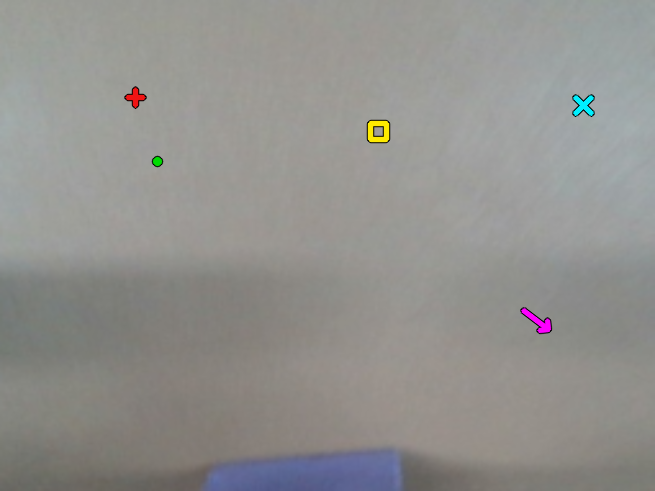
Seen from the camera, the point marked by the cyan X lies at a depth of twenty-one centimetres.
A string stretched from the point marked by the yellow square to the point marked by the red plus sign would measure eight centimetres.
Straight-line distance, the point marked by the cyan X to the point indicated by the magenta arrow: seven centimetres.
